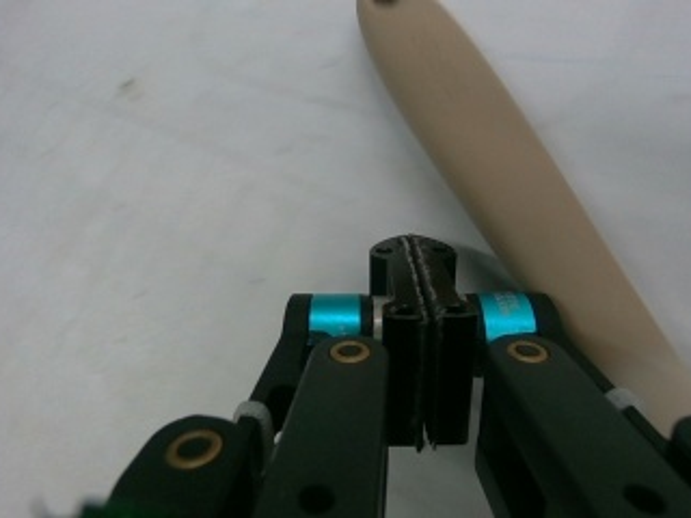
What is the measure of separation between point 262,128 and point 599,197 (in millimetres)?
96

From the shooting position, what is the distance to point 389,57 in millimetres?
121

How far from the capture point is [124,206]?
161mm

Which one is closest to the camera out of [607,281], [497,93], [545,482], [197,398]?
[545,482]

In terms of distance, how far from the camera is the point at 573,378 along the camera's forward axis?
62 millimetres

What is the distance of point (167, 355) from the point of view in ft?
0.445

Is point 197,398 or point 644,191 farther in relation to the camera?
point 197,398

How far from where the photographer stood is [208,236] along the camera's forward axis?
5.59 inches

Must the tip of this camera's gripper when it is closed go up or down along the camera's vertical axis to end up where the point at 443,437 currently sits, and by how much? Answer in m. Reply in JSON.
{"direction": "down", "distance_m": 0.023}

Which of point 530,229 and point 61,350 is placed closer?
point 530,229

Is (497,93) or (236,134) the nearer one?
(497,93)

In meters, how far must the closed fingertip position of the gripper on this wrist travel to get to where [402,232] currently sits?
0.013

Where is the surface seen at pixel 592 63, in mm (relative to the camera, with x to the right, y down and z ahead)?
(59, -46, 109)

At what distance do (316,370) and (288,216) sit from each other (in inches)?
2.85

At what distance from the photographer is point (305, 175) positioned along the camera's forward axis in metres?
0.133

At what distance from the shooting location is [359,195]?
12.4 centimetres

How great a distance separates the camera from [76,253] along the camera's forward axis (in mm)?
165

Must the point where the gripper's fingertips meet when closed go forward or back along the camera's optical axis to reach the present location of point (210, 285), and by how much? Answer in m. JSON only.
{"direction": "forward", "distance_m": 0.024}

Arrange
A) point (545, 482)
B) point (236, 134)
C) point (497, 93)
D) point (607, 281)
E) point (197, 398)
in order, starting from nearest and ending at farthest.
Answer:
point (545, 482)
point (607, 281)
point (497, 93)
point (197, 398)
point (236, 134)

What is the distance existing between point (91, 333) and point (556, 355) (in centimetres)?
13.9

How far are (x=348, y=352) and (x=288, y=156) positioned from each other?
0.082 metres

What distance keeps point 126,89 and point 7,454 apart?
132mm

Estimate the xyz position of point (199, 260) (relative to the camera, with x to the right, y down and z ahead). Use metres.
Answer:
(-0.043, 0.000, 0.141)

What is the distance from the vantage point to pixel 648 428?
0.194 feet

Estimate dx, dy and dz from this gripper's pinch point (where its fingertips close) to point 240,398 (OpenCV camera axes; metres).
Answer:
(-0.039, 0.029, 0.009)

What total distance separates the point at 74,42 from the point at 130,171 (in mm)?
86

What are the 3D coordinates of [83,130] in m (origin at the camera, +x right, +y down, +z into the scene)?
(-0.101, -0.050, 0.184)
